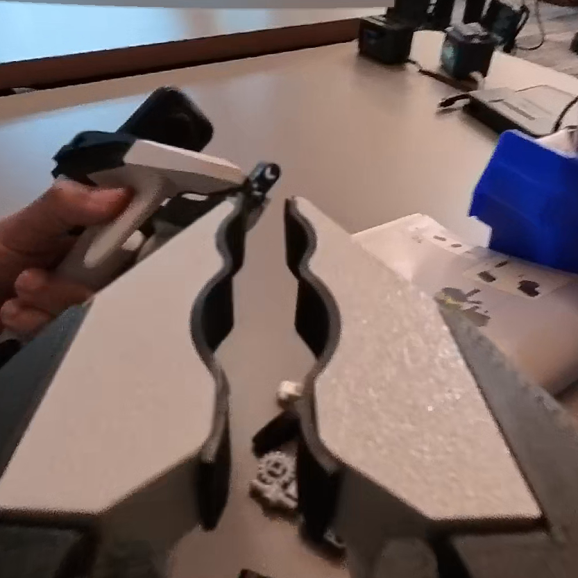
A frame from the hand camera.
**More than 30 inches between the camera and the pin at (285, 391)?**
No

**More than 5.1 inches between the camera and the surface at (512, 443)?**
No

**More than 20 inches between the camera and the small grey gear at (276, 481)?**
No

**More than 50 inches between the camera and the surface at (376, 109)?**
No

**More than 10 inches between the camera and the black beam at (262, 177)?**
No

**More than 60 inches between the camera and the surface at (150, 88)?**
No

